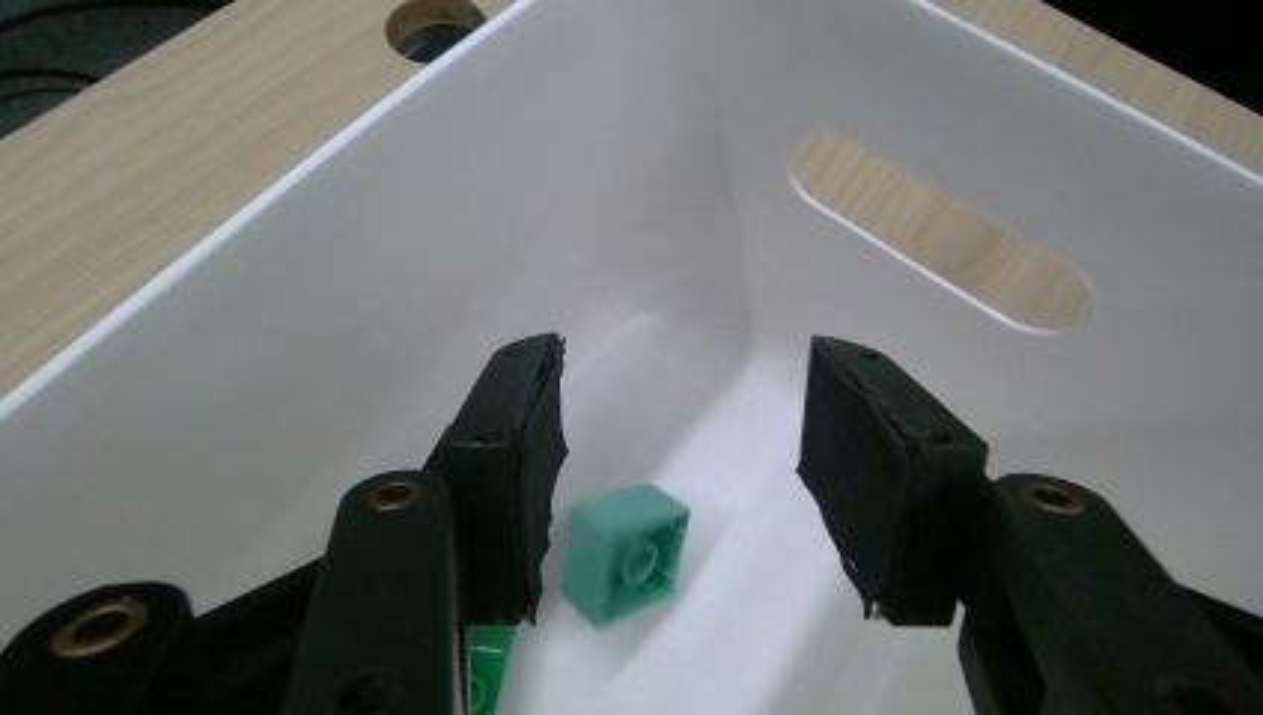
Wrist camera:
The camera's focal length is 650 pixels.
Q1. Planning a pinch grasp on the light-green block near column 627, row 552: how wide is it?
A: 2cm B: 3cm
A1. B

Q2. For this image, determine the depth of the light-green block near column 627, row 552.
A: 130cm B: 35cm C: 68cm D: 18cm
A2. D

